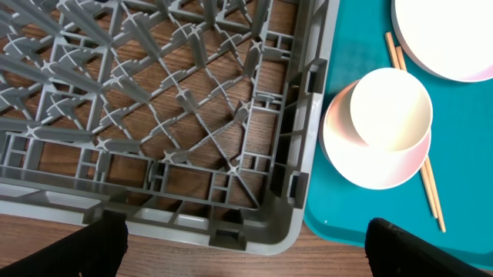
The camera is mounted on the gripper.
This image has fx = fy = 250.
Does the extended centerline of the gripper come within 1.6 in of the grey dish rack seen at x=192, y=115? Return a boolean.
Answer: False
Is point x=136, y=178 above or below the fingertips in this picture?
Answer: Above
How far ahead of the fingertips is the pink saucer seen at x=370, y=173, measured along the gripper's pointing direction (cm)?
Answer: 15.5 cm
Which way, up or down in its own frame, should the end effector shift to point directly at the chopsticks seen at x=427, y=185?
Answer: Down
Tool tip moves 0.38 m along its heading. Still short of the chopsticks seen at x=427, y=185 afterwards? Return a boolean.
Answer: False
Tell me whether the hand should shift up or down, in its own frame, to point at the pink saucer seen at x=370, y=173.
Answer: Down
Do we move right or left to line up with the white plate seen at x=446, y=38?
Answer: Right
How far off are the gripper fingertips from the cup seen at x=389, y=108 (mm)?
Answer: 195 mm
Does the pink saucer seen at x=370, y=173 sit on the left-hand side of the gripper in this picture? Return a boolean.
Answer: False
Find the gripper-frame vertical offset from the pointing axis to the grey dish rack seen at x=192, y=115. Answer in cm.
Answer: 3.2 cm down
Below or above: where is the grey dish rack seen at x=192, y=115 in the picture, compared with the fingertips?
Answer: Above
